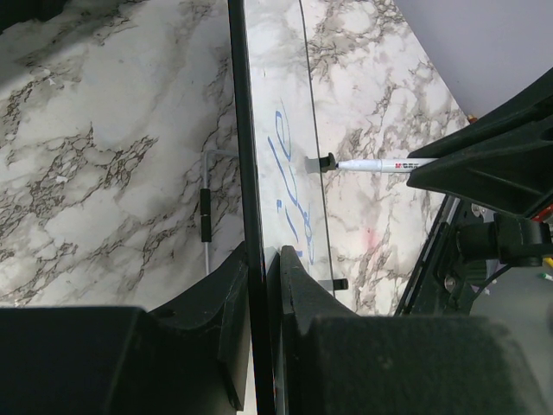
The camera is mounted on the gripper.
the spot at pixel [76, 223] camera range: 27.9 centimetres
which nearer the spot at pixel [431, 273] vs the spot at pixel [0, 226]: the spot at pixel [0, 226]
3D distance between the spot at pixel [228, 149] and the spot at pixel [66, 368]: 35.4 centimetres
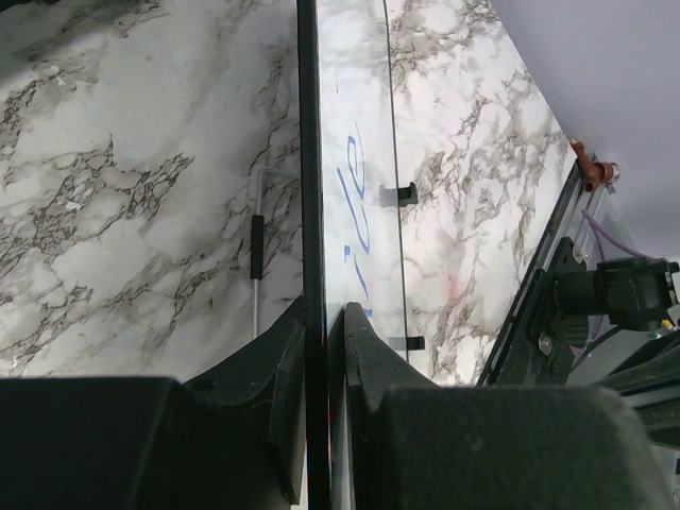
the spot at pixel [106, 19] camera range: 30.1 centimetres
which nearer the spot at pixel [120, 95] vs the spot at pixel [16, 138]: the spot at pixel [16, 138]
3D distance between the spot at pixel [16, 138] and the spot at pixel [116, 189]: 6.2 centimetres
